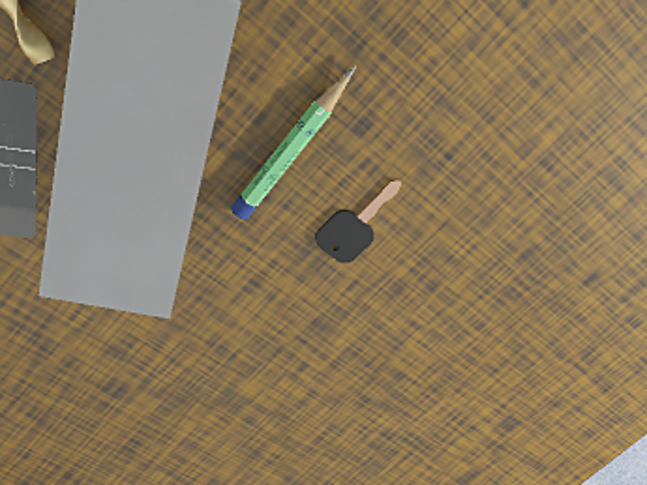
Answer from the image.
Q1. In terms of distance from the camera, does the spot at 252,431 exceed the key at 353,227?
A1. yes

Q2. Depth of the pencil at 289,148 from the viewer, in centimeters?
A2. 39 cm

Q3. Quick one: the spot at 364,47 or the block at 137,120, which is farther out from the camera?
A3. the spot at 364,47

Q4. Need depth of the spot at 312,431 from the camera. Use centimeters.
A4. 50 cm

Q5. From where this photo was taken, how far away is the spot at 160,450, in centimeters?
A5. 49 cm

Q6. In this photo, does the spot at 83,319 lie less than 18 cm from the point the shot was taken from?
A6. no

